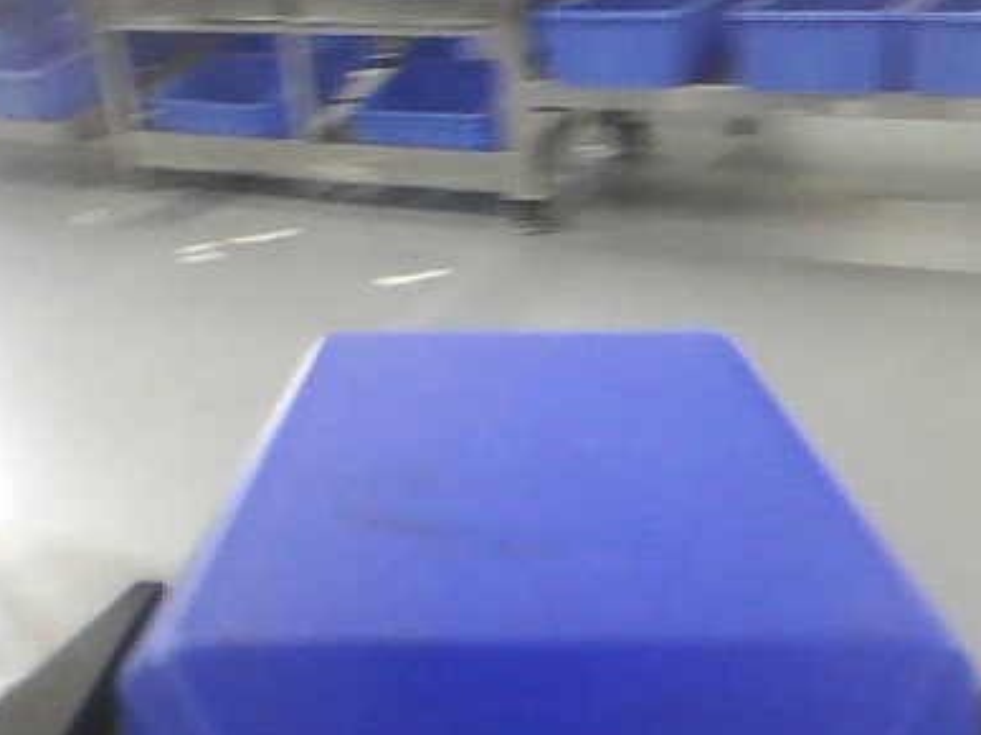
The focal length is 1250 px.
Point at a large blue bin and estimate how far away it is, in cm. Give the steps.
Location: (548, 718)
Edges: (125, 710), (979, 710)
Apparent span = 979 - 125 = 854 px
Actual span ~ 4.9 cm
Depth = focal length * actual span / apparent span = 1250 * 4.9 / 854 = 7.2 cm
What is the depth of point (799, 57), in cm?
273.2
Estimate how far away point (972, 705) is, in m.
0.075
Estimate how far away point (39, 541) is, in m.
2.157
